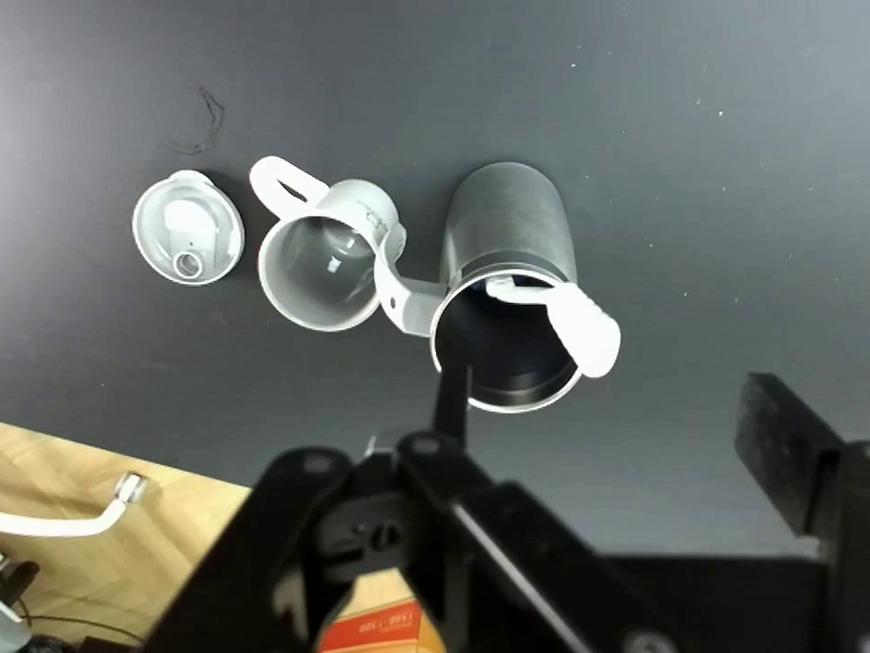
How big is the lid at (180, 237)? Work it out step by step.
Actual span ≈ 8.8 cm
Edges: (152, 266), (224, 194)
Span in pixels = √((224 - 152)² + (266 - 194)²) = 102 px
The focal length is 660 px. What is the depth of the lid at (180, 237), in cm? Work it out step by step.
Distance from the camera = focal length · actual span / span in pixels = 660 · 8.8 / 102 = 56.9 cm
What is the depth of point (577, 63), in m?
0.50
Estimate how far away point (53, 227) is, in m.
0.56
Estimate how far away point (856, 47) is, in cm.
49.5
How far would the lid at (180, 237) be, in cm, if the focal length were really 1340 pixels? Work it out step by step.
Distance from the camera = focal length · actual span / span in pixels = 1340 · 8.8 / 102 = 115.6 cm
